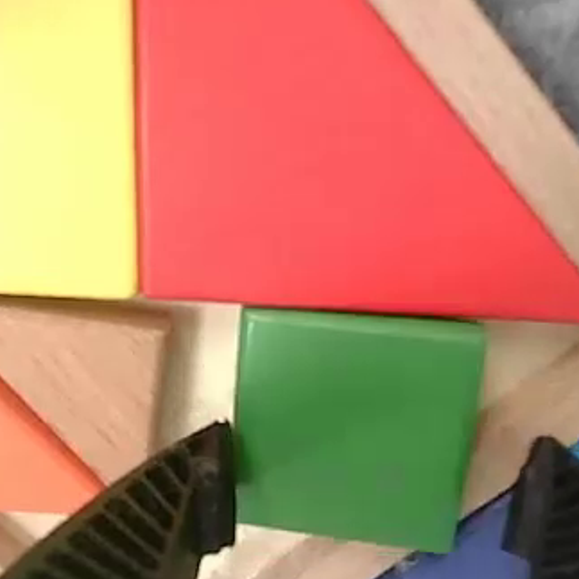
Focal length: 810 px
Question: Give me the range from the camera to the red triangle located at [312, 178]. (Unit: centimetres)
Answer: 10.9 centimetres

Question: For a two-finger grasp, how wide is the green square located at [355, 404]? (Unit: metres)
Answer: 0.035 metres

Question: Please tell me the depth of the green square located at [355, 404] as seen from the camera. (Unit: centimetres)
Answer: 11.8 centimetres

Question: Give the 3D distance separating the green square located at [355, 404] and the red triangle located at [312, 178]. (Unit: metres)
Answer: 0.033 metres

